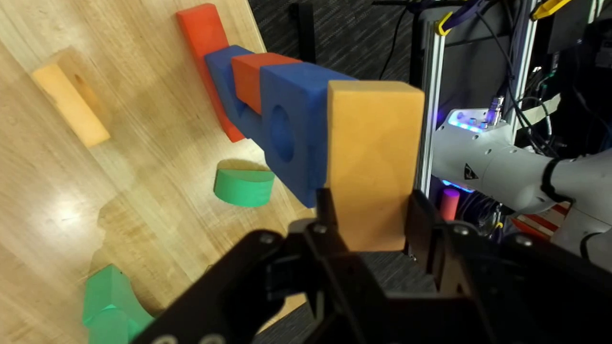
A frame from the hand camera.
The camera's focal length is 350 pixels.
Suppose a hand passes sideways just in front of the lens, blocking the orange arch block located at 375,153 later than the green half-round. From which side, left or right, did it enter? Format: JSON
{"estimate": "left"}
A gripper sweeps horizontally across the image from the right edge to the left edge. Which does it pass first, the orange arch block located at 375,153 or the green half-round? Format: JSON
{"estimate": "the orange arch block"}
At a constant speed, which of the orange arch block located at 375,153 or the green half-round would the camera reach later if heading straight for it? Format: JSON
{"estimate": "the green half-round"}
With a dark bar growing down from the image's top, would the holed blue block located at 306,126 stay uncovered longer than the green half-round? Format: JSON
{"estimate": "no"}
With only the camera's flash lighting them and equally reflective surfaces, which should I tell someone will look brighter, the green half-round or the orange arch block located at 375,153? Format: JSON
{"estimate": "the orange arch block"}
